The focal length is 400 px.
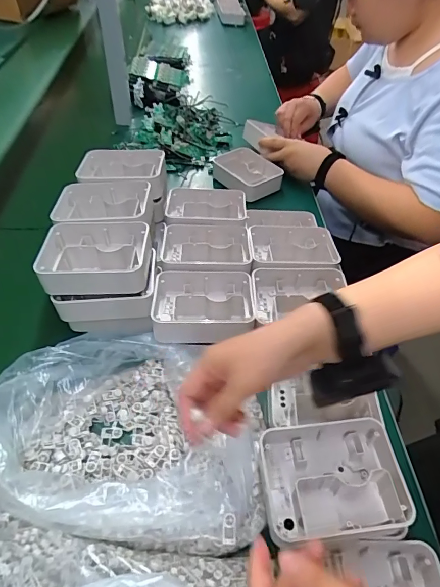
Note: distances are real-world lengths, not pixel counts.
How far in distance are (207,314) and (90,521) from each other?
0.258 metres

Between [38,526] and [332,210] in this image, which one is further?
[332,210]

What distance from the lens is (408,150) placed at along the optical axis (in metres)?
0.718

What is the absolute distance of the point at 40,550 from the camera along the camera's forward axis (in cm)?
34.4

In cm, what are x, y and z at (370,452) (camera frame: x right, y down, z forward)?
(15.7, 16.6, 42.1)

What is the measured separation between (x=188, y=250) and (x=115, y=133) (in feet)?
1.704

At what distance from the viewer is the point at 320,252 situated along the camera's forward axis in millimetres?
592

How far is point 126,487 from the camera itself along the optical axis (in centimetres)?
36.6

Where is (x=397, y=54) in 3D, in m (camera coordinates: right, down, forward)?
(0.337, -0.453, 0.747)

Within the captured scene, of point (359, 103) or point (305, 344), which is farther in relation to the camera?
point (359, 103)

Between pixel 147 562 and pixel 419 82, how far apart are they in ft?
2.609

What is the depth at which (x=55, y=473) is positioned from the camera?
411mm

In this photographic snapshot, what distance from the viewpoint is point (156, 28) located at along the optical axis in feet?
4.423

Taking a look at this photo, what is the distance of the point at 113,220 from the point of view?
53.0 cm

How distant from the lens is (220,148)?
36.22 inches

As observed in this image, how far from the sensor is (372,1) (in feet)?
2.195

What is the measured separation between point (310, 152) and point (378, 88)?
0.179m

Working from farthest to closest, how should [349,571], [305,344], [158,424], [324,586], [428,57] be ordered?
1. [428,57]
2. [158,424]
3. [349,571]
4. [305,344]
5. [324,586]

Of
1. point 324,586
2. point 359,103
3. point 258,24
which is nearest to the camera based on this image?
point 324,586

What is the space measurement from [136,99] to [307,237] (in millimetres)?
652

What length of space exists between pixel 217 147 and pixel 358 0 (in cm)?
38.0

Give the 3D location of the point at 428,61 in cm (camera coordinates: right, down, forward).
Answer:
(35.6, -39.7, 67.3)

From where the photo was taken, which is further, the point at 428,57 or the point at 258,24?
the point at 258,24
